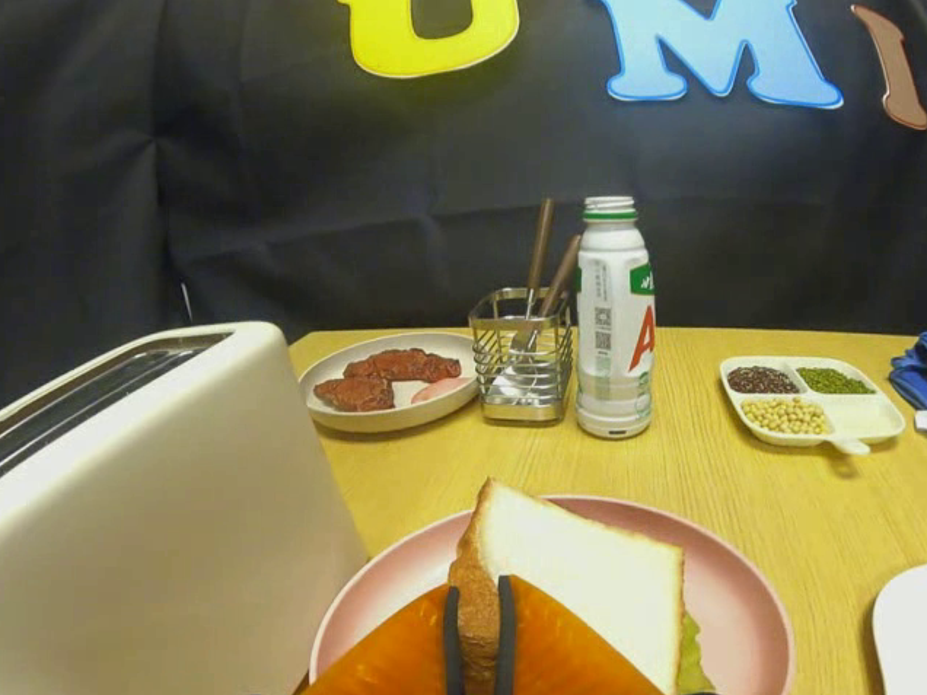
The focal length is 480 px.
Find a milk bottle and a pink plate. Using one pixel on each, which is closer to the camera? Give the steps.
Milk bottle: at (615, 319), depth ≈ 33.3 cm
Pink plate: at (748, 614), depth ≈ 18.6 cm
Depths: 18.6 < 33.3
Closer to the camera: pink plate
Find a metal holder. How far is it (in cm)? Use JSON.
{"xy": [525, 357], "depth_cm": 41.1}
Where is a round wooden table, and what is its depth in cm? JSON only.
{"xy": [819, 500], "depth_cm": 26.8}
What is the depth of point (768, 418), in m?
0.344
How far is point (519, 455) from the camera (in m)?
0.383
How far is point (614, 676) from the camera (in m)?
0.085
